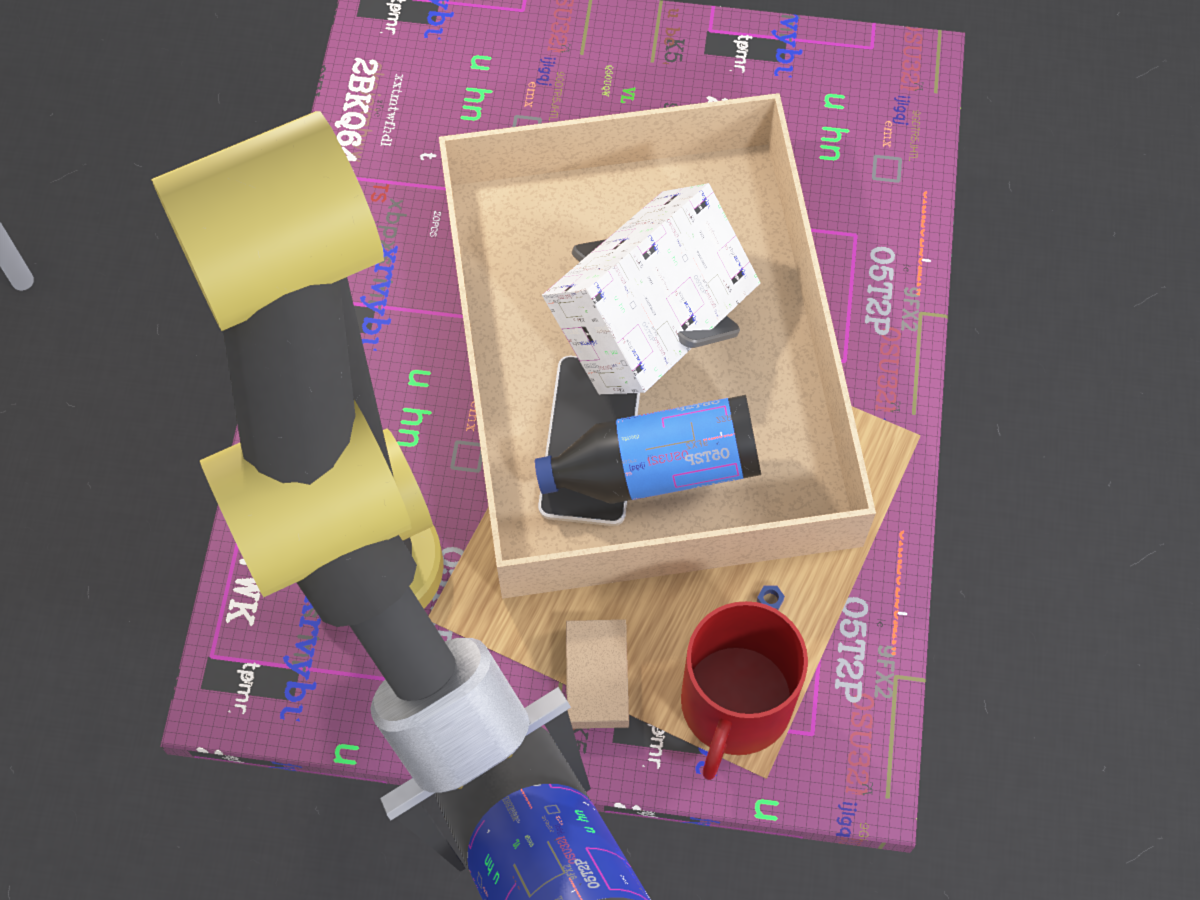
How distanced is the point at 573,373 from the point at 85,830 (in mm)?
881

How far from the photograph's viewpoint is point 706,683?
55.10 inches

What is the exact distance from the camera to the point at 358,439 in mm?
925

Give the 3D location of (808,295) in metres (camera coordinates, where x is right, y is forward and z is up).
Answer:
(0.179, 1.511, 0.133)

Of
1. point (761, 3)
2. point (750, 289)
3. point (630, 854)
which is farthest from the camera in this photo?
point (761, 3)

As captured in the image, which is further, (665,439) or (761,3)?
(761,3)

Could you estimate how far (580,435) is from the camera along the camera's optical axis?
147.9 centimetres

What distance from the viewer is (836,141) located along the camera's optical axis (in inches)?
63.42

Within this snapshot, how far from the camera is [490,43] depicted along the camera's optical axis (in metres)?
1.656

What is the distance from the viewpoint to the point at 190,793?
1993 mm

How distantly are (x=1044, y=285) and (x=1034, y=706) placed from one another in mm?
558

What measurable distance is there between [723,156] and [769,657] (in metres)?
0.476

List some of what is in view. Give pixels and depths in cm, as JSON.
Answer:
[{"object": "bottle", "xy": [657, 453], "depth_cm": 139.6}]

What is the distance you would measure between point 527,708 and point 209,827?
3.364 feet

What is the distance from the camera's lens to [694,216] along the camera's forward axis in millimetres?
1450

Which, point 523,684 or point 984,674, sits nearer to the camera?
point 523,684

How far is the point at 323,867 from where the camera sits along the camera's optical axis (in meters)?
1.960

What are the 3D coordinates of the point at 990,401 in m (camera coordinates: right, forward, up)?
(0.486, 2.188, 0.060)
